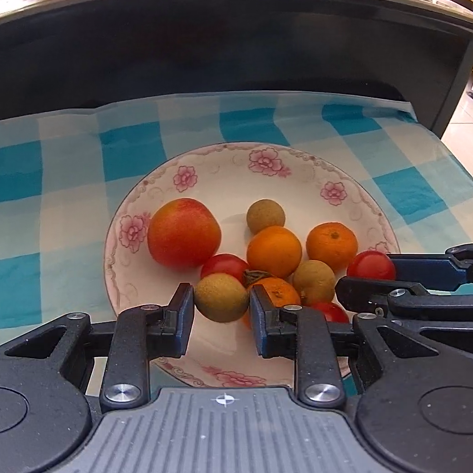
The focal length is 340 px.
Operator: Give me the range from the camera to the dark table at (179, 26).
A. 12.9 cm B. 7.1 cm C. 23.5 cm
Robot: C. 23.5 cm
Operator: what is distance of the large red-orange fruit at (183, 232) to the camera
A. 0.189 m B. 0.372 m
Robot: A. 0.189 m
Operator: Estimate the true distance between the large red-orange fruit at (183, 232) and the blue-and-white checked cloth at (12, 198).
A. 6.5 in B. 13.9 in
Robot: A. 6.5 in
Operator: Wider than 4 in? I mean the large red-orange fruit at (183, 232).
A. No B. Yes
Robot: A. No
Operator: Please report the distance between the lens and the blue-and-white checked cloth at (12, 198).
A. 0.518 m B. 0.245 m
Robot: B. 0.245 m
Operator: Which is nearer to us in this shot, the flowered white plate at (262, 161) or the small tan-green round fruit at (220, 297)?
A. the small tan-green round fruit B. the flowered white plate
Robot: A. the small tan-green round fruit
